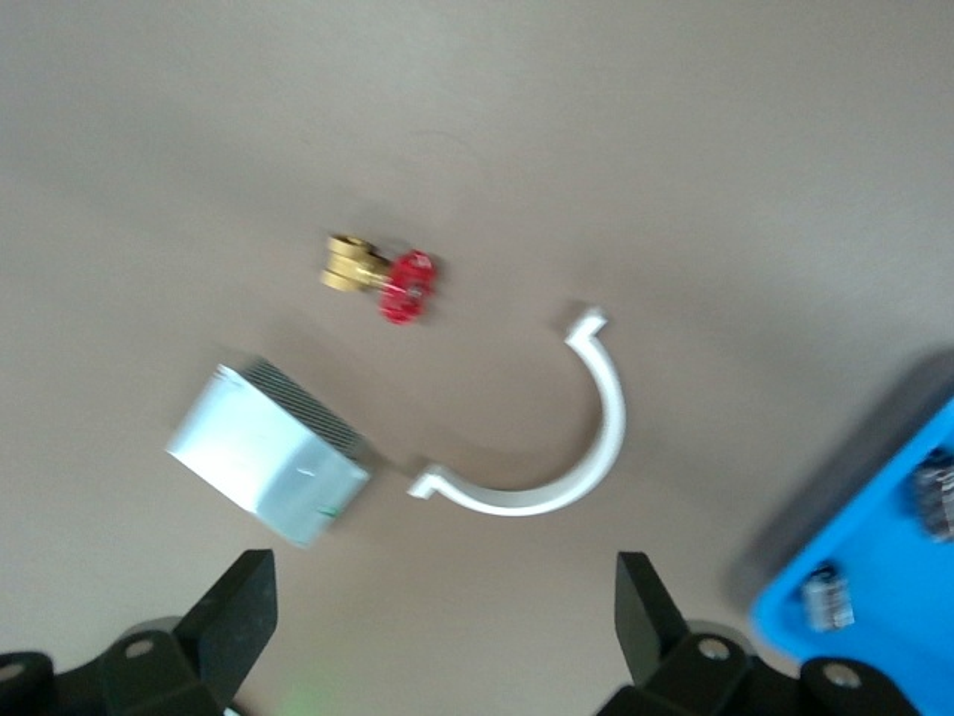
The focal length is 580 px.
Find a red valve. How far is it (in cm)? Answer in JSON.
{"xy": [409, 287], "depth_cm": 37.9}
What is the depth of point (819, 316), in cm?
38.8
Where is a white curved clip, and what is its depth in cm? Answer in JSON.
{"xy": [509, 503], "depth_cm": 44.7}
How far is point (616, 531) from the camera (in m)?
0.465
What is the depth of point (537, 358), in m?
0.425
